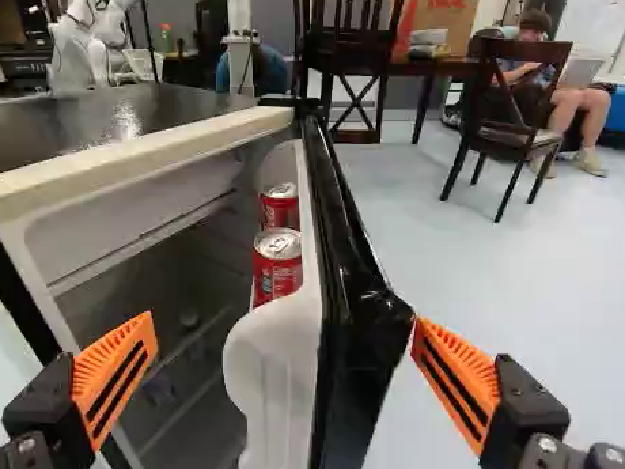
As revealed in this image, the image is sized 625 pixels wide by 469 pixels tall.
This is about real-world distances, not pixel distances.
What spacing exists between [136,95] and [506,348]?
1.311 meters

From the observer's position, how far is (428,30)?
7.167 ft

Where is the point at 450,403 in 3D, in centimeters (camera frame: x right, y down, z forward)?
(6.1, 7.5, 14.4)

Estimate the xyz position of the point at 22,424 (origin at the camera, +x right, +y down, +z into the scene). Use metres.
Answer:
(-0.094, 0.062, 0.094)

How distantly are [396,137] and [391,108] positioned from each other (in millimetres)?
765

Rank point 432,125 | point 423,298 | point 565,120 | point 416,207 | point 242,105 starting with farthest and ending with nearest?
point 432,125 > point 565,120 > point 416,207 > point 423,298 > point 242,105

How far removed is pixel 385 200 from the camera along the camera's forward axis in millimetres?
2124

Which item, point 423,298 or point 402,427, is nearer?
point 402,427

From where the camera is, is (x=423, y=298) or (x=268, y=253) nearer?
(x=268, y=253)

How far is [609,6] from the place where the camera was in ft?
18.721

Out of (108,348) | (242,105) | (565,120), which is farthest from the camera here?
(565,120)

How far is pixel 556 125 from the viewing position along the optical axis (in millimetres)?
2607

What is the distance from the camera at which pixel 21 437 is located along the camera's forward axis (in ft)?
0.296

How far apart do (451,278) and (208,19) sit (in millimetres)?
2331

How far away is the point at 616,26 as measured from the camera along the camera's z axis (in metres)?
5.676

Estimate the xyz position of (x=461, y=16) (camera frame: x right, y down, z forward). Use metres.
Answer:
(1.022, -1.499, 2.373)

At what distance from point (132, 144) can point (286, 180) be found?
0.210 m

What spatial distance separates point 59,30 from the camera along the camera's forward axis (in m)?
1.875

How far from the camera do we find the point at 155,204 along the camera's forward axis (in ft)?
1.413

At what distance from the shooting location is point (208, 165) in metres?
0.504

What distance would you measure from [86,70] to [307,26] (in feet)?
5.614

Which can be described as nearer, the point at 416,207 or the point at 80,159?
the point at 80,159

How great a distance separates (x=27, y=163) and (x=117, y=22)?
96.57 inches
